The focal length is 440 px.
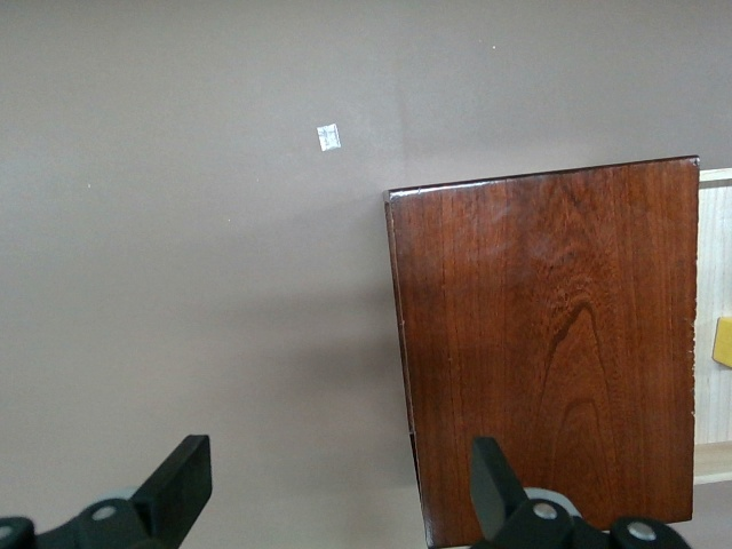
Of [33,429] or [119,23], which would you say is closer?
[119,23]

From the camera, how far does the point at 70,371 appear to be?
605 mm

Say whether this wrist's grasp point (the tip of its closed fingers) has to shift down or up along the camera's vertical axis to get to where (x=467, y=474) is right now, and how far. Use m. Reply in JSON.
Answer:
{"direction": "down", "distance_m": 0.117}

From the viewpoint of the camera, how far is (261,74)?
0.538m

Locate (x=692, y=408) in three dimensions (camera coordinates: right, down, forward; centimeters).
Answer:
(29.3, 11.8, 39.9)

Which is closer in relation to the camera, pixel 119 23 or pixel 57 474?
pixel 119 23

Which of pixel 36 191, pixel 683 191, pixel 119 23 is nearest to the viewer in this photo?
pixel 683 191

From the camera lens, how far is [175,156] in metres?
0.555

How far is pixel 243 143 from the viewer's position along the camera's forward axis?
1.813 feet

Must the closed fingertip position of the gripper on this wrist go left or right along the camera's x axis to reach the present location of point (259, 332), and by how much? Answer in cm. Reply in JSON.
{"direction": "left", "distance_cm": 13.8}

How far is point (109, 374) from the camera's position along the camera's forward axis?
60.6 cm

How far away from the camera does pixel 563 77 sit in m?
0.542

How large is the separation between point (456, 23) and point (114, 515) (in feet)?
1.914

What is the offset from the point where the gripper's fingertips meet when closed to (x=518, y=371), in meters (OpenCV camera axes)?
(0.141, 0.018, 0.224)

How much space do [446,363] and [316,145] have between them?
0.322 metres

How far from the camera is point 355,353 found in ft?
1.977

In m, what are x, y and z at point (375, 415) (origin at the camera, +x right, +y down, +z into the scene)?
(0.008, 0.190, 0.619)

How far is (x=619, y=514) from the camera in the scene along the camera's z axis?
0.418 m

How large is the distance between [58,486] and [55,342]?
21.9 cm

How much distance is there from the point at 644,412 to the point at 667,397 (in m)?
0.024

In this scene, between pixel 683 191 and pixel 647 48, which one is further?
pixel 647 48

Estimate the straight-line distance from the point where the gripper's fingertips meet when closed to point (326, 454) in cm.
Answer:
50.4

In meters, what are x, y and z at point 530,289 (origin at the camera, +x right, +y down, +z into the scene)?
(0.136, 0.009, 0.375)

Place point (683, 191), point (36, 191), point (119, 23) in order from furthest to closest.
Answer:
1. point (36, 191)
2. point (119, 23)
3. point (683, 191)

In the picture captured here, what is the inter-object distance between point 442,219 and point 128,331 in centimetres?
46.5

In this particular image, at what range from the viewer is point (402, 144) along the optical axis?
1.820 feet

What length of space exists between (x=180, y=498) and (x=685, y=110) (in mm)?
676
